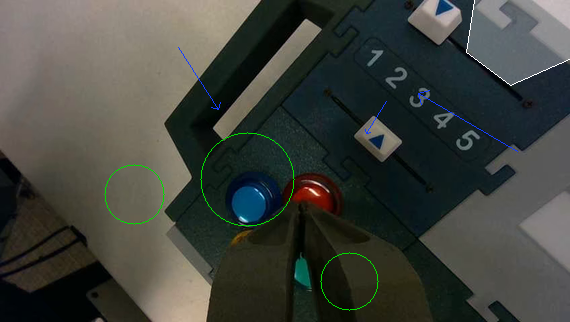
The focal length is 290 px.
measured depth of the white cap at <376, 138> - 130 millimetres
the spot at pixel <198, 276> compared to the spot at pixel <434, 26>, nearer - The spot at pixel <434, 26>
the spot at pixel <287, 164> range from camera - 156 millimetres
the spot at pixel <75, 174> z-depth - 303 millimetres
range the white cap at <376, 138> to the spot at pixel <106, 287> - 493 millimetres
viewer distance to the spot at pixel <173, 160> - 271 millimetres
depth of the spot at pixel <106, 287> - 445 millimetres
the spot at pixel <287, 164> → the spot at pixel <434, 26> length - 93 millimetres
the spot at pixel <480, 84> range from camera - 130 millimetres
